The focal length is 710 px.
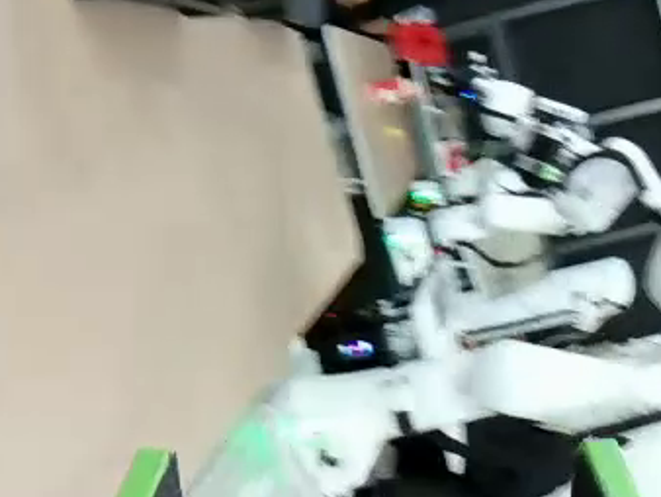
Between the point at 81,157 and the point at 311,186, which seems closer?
the point at 81,157

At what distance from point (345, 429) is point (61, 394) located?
0.695 metres

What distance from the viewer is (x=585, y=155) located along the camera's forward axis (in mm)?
1148

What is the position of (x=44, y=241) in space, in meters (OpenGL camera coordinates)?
(-0.182, 0.005, -0.425)

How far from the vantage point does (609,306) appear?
11.086ft

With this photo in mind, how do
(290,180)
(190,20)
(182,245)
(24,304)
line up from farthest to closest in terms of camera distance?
(290,180), (190,20), (182,245), (24,304)

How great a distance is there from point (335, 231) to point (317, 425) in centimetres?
30.0

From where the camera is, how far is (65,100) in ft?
1.580

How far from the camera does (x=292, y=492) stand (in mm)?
1026

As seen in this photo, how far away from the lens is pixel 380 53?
267.1 centimetres

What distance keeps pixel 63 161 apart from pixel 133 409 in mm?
179

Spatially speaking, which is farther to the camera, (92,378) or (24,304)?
(92,378)

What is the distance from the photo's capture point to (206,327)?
0.614 metres

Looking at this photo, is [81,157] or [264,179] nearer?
[81,157]

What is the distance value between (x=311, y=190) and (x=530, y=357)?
1.301 feet

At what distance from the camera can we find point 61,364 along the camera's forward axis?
0.413m

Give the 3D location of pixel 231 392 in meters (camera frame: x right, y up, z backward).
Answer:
(-0.090, -0.128, -0.625)

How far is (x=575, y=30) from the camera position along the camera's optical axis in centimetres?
420.1

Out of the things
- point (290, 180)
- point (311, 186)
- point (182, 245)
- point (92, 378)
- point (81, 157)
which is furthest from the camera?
point (311, 186)

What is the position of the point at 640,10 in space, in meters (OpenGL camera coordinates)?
(1.941, 1.524, -4.031)

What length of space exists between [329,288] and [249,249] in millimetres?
265

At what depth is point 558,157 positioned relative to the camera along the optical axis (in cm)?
114.0

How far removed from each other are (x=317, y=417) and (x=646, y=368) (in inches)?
19.56
